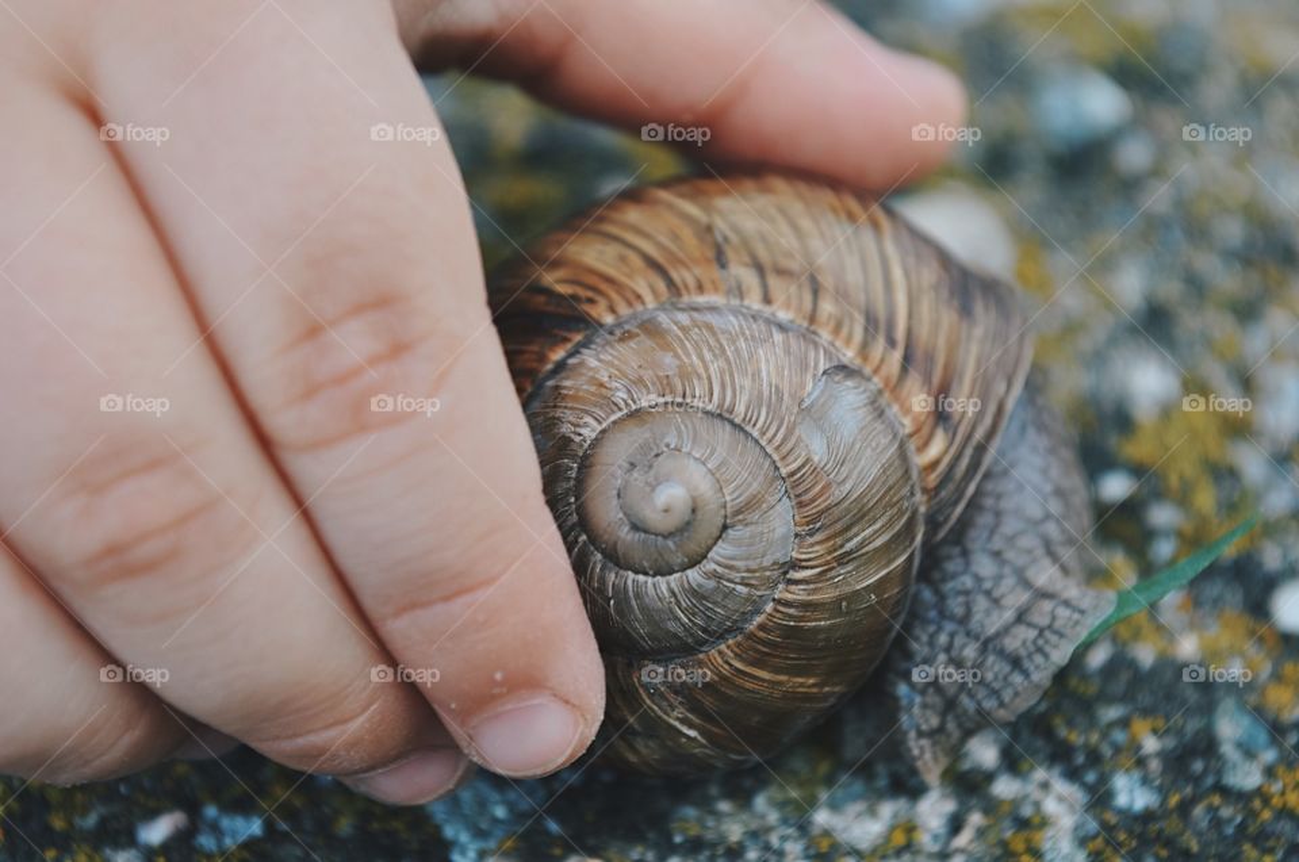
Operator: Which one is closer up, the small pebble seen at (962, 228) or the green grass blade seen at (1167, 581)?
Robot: green grass blade
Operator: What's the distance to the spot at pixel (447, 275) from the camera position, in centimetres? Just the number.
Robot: 9.7
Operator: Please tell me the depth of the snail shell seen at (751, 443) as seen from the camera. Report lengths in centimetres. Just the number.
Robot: 10.7
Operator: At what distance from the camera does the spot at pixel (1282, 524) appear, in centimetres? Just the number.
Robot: 12.9
